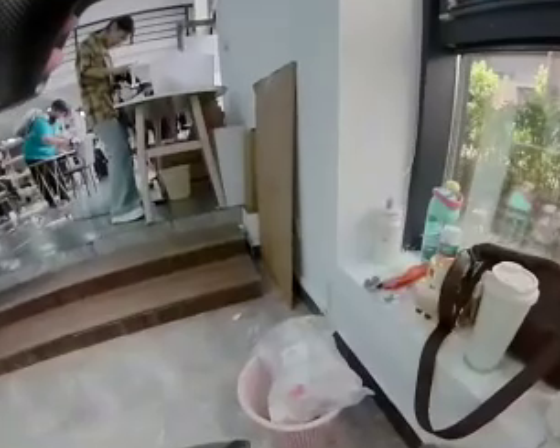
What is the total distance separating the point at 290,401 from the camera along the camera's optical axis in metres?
0.48

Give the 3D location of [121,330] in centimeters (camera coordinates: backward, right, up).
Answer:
(-115.2, -75.0, -44.2)

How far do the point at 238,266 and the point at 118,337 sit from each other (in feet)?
2.28

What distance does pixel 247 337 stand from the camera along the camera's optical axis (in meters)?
1.08

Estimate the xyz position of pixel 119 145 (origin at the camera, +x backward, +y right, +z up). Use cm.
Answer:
(-185.9, -108.0, 57.5)

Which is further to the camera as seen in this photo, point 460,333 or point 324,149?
point 324,149

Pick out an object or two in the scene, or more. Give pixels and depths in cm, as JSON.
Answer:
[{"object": "white counter", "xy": [401, 337], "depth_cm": 52.9}, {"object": "brown bag", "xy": [555, 319], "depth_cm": 30.6}, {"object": "white cup", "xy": [498, 315], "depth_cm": 33.2}]

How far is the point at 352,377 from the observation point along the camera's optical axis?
492 mm

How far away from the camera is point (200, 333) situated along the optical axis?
112.5 cm

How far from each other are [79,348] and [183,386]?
649 millimetres

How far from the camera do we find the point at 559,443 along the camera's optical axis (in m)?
0.18

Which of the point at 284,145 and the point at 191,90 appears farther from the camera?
the point at 191,90

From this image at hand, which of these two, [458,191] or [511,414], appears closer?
[511,414]

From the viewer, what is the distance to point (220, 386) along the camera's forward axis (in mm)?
839

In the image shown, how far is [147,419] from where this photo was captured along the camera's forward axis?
0.73 m

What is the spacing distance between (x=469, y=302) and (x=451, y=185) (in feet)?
0.98

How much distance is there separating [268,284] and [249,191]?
1.952 ft

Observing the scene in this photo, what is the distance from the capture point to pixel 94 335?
1.11 meters
